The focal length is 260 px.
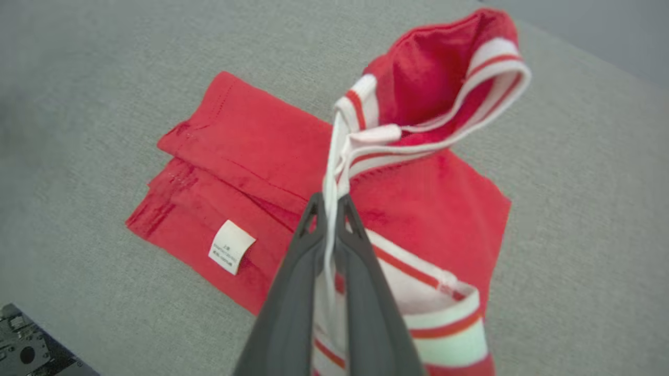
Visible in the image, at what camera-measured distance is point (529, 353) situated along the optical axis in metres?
0.17

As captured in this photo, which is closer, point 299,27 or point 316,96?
point 316,96

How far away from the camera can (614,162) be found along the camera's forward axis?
0.22m

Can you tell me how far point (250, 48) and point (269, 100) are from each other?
0.234 ft

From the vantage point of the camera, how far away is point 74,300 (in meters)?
0.18

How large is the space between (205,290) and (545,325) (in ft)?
0.82

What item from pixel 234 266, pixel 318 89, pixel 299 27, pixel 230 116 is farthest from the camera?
pixel 299 27

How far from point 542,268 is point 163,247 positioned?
0.28 metres

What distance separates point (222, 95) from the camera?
0.668 feet

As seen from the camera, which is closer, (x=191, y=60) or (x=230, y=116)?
(x=230, y=116)

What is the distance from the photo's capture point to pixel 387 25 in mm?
251

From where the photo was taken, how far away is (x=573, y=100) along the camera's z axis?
0.780 ft

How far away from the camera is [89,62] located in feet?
0.75

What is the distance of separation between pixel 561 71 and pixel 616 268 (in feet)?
0.63

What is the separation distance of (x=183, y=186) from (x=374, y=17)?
23.6cm

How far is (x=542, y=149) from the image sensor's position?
0.22 metres

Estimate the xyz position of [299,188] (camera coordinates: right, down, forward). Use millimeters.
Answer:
(-24, 3, 184)

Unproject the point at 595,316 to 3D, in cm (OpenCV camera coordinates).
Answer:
(19.7, 10.1, 18.1)

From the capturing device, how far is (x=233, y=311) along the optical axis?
18.1cm

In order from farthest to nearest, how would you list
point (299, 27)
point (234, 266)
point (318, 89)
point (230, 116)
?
point (299, 27), point (318, 89), point (230, 116), point (234, 266)

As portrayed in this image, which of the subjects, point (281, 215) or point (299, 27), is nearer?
point (281, 215)

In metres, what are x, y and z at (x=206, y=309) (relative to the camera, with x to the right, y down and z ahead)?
(-0.092, 0.091, 0.181)

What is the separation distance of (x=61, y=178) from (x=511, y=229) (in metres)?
0.37
